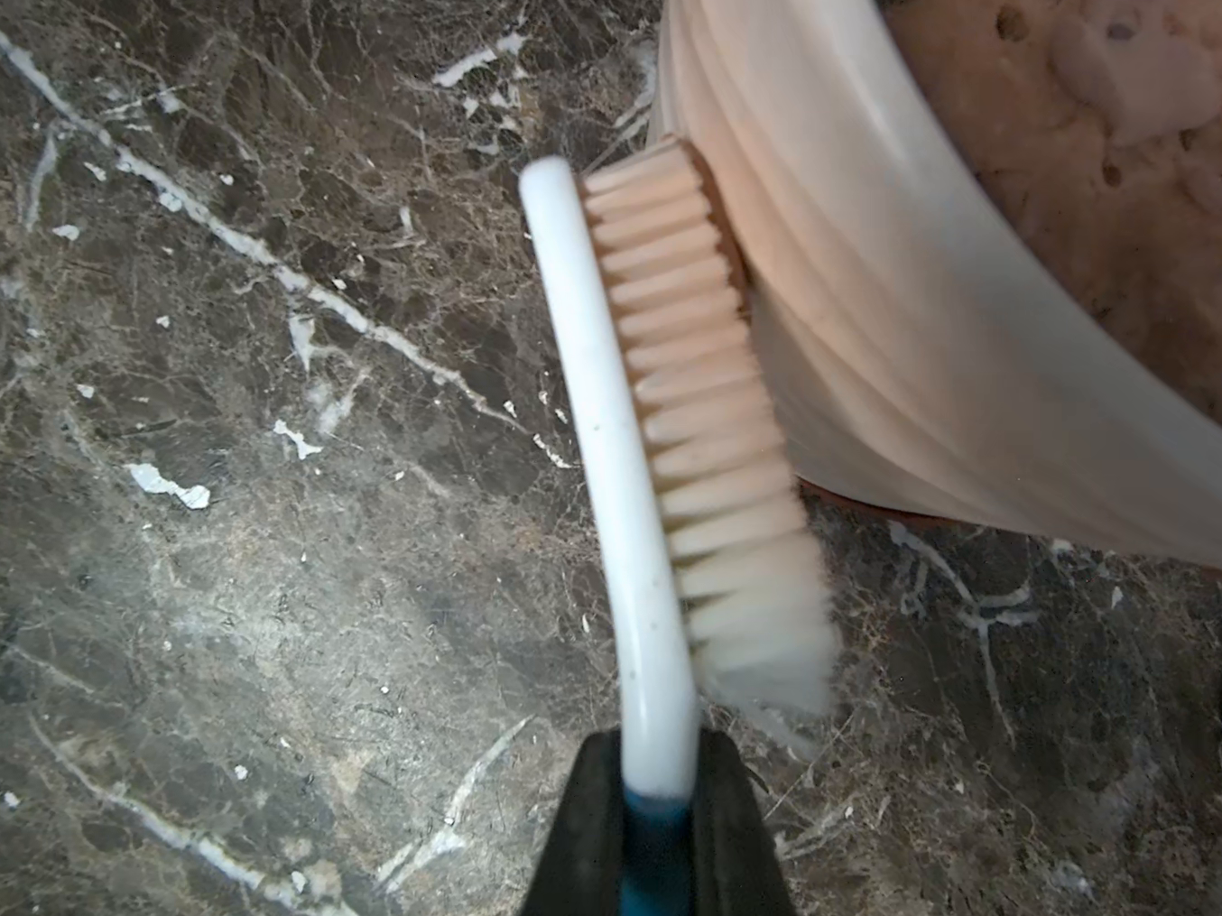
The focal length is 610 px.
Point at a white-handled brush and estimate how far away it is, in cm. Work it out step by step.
Pixel: (715, 577)
Edges: (633, 157), (728, 705)
Span in the image = √((728 − 633)² + (705 − 157)²) = 556 px
True span ≈ 8.0 cm
Distance = focal length × true span / span in the image = 610 × 8.0 / 556 = 8.8 cm
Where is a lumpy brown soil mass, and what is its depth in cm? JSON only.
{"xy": [1124, 4], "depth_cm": 14.0}
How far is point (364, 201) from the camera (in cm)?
23.0
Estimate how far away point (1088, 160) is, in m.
0.131
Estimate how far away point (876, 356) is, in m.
0.086
